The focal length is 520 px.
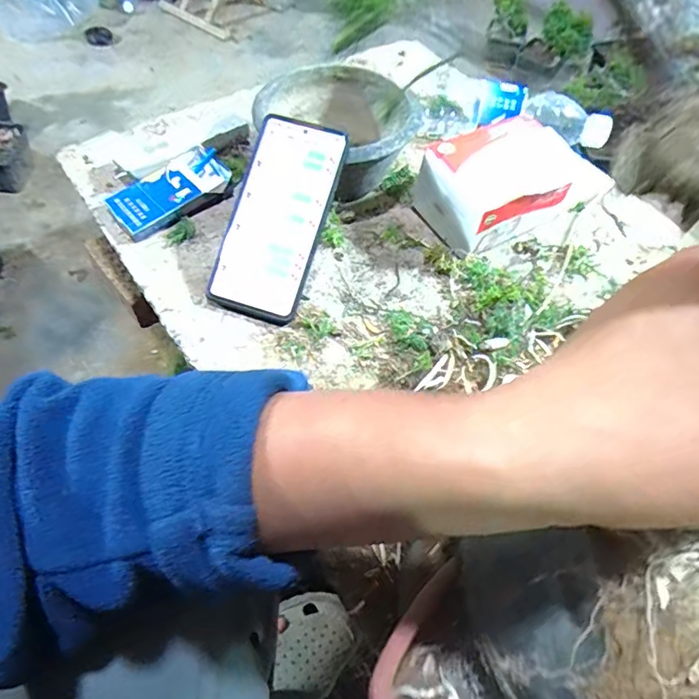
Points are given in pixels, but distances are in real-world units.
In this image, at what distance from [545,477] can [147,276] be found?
40.1 centimetres

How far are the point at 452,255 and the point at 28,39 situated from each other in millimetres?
2104

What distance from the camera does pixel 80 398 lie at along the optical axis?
23.5 cm

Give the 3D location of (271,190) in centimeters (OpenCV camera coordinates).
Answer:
(-6.6, -13.4, 43.5)

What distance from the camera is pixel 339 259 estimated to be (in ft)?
1.557

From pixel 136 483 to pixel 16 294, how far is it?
1.288 m

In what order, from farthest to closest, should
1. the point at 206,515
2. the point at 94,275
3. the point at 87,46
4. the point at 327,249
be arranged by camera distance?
the point at 87,46 → the point at 94,275 → the point at 327,249 → the point at 206,515

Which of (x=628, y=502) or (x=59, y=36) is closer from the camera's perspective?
(x=628, y=502)

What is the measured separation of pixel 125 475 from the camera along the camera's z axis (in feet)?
0.668

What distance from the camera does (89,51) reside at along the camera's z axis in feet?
5.404

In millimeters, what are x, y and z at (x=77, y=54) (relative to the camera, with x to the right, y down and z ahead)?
(-938, -1017, 1783)

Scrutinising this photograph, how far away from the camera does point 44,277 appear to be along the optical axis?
127.1 centimetres

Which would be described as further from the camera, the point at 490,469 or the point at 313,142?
the point at 313,142

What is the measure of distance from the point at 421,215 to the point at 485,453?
1.311 feet

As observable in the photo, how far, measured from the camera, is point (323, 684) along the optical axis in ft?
1.895

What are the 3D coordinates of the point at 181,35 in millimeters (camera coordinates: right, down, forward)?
(-548, -1023, 1686)

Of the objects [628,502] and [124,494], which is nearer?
[628,502]

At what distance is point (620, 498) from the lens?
138 millimetres

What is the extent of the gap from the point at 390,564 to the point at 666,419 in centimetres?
23.5

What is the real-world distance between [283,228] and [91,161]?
0.261 meters

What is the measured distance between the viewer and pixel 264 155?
436mm

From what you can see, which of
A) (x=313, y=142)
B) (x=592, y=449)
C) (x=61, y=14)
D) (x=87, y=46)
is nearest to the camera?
(x=592, y=449)

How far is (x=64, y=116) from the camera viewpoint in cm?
155.7
